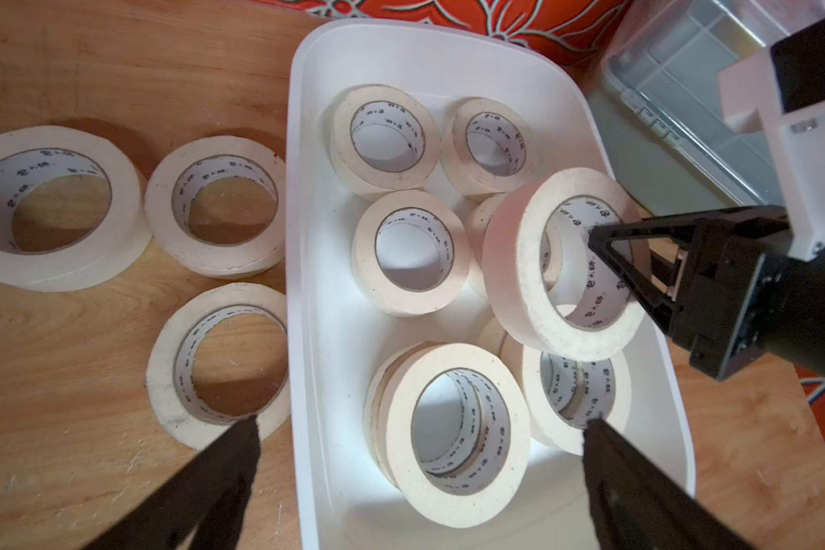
For the fingertips to be even with the tape roll at (212, 158), the arm must advance 0.229 m.
The side of the gripper that the tape roll at (212, 158) is on is the left.
The gripper's vertical error to the tape roll at (212, 158), expressed in its own frame, is 0.022 m up.
